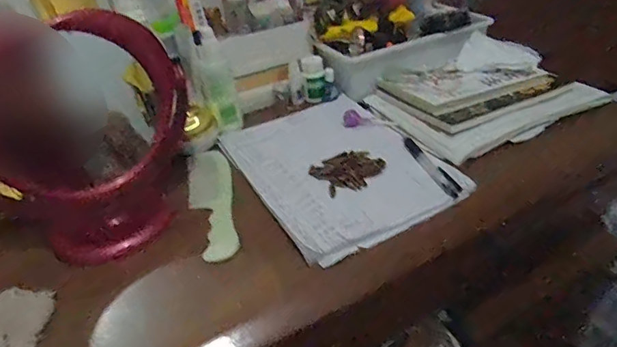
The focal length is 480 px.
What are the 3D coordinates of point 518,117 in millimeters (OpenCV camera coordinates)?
(273, -73, 599)

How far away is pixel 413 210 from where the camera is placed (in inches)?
19.93

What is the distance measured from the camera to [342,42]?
0.734m

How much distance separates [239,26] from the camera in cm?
72.8

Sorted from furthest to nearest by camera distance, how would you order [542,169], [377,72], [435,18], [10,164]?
1. [435,18]
2. [377,72]
3. [542,169]
4. [10,164]

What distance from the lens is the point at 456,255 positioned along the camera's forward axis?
26.14 inches

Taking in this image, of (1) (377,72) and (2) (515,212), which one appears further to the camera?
(1) (377,72)

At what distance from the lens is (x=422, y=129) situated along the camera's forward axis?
0.617 metres

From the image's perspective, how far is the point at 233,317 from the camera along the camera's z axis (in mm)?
629

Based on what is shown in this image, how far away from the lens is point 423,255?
0.670 meters

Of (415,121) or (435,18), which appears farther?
(435,18)

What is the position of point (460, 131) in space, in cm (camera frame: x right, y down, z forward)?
(19.4, -5.3, 59.2)

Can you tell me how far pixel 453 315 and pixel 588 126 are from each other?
12.64 inches

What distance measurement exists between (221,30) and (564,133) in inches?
20.43

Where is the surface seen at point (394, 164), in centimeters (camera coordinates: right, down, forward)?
(10.6, -1.1, 57.6)

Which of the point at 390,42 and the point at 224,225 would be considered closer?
the point at 224,225

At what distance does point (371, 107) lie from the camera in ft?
2.300

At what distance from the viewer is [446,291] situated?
0.671m

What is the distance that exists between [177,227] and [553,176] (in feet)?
1.568

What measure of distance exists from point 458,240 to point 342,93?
0.917ft

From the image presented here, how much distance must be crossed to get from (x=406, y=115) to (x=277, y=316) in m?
0.316

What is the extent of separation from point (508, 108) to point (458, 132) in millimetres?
84

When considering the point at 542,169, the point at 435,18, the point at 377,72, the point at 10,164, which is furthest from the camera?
the point at 435,18
